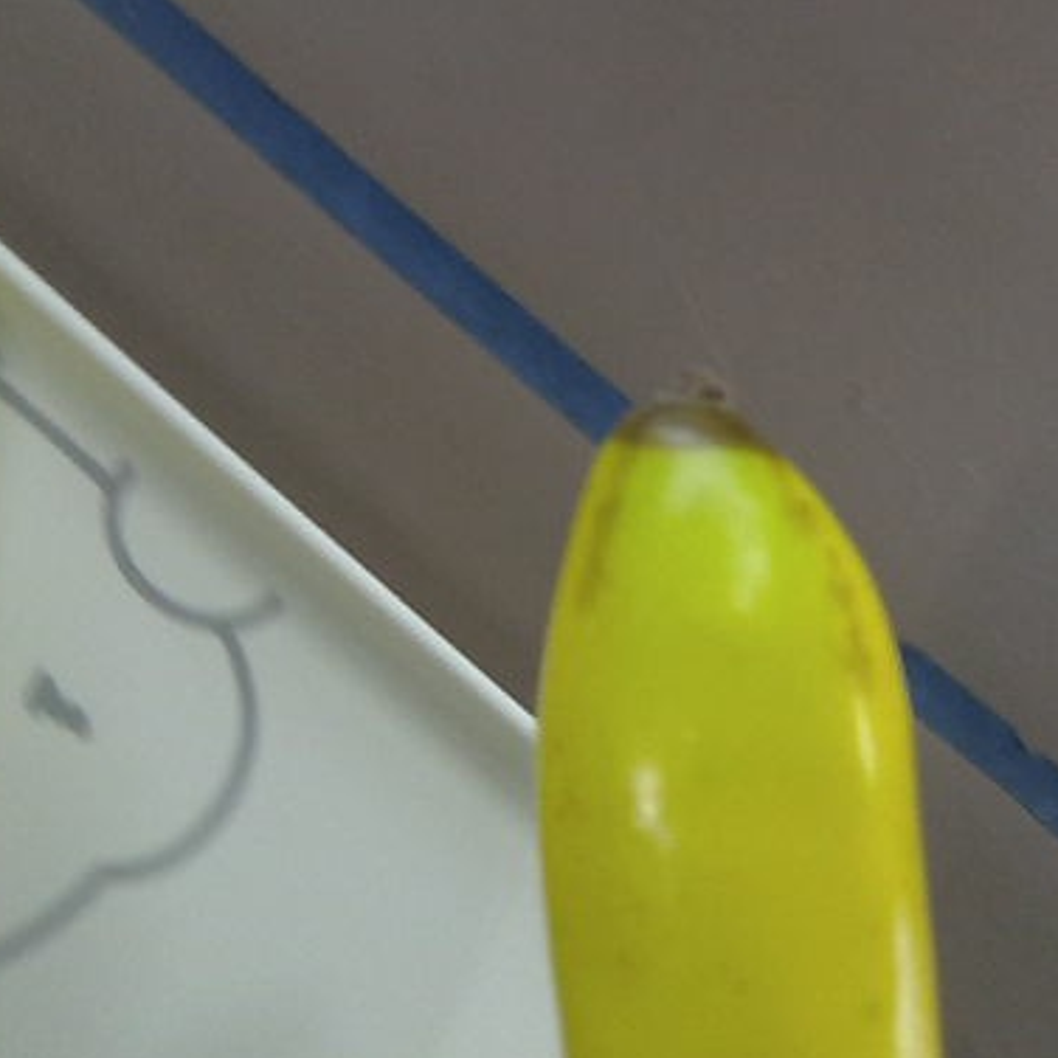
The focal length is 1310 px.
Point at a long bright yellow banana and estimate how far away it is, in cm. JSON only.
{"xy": [733, 839], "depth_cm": 12.4}
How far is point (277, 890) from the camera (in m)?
0.202
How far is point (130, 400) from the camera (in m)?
0.202
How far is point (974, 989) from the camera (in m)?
0.229
